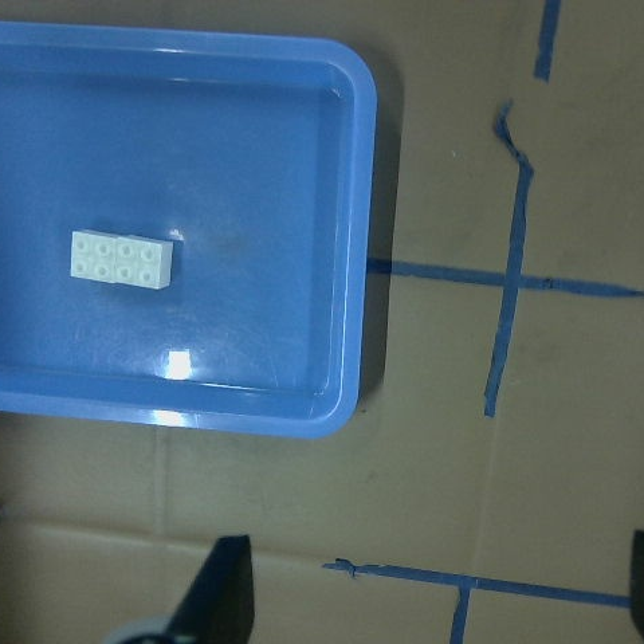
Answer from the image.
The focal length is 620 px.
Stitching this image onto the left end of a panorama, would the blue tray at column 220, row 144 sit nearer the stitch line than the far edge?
No
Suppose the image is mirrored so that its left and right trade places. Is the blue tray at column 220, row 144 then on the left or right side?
Right
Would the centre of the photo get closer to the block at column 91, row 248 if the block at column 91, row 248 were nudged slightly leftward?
No
